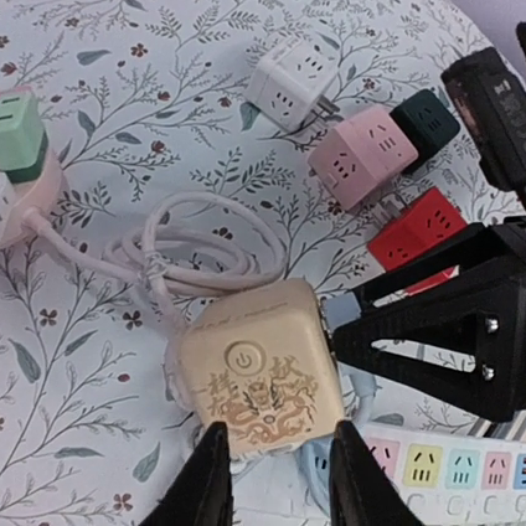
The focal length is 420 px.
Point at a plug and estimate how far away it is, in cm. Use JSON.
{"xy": [290, 80], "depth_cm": 33.4}
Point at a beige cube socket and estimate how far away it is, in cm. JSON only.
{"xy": [257, 365], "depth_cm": 15.0}
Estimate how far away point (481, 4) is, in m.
0.591
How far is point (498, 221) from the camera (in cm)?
42.9
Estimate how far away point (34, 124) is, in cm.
22.0
